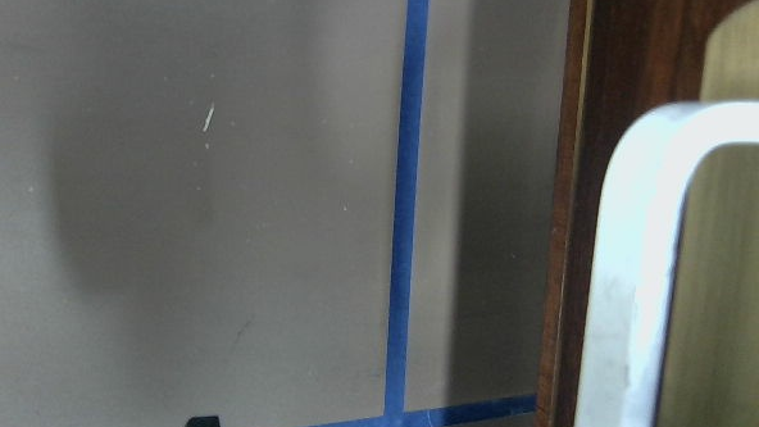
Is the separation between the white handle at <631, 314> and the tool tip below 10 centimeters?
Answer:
yes
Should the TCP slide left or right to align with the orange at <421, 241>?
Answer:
No orange in view, so I can't say.
